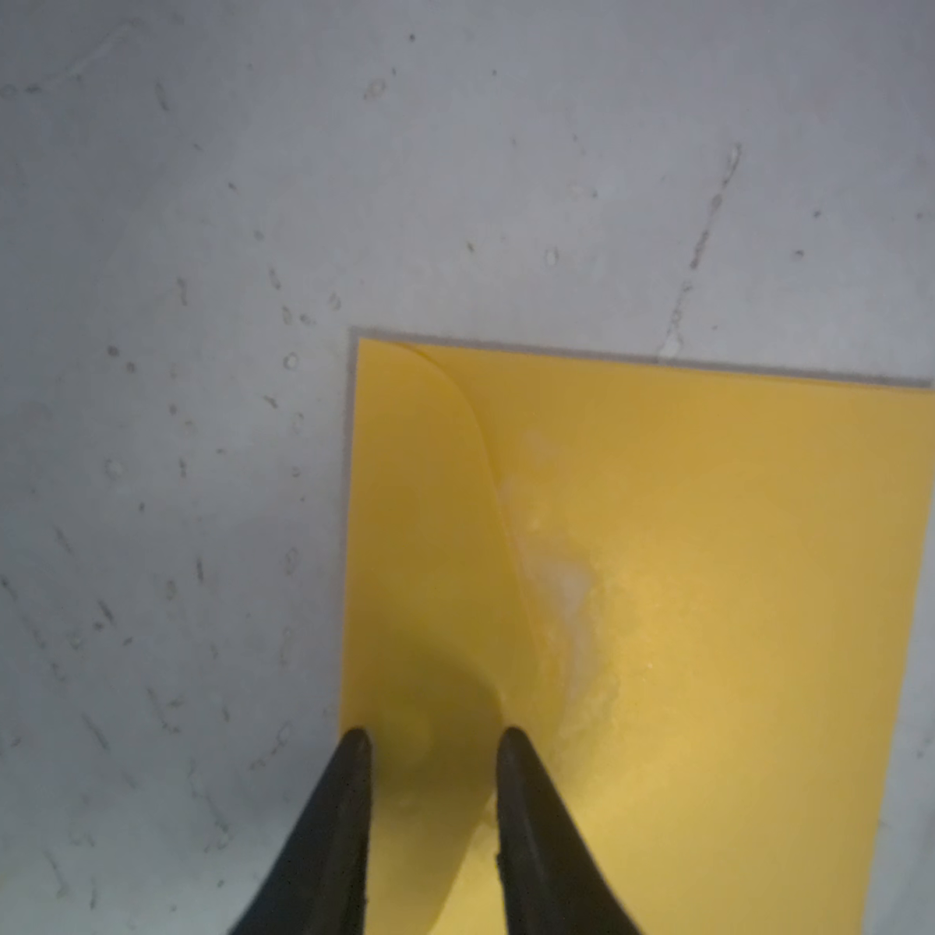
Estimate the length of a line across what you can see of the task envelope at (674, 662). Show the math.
True span ≈ 11.1 cm
Edge pixels: (344, 634), (901, 682)
Apparent span = √((901 - 344)² + (682 - 634)²) = 559 px
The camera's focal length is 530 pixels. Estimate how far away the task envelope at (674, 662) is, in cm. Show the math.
Depth = focal length × true span / apparent span = 530 × 11.1 / 559 = 10.5 cm
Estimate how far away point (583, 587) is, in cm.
9.7
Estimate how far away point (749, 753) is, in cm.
10.4
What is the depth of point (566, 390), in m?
0.094
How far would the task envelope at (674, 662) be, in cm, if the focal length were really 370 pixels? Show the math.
Depth = focal length × true span / apparent span = 370 × 11.1 / 559 = 7.3 cm
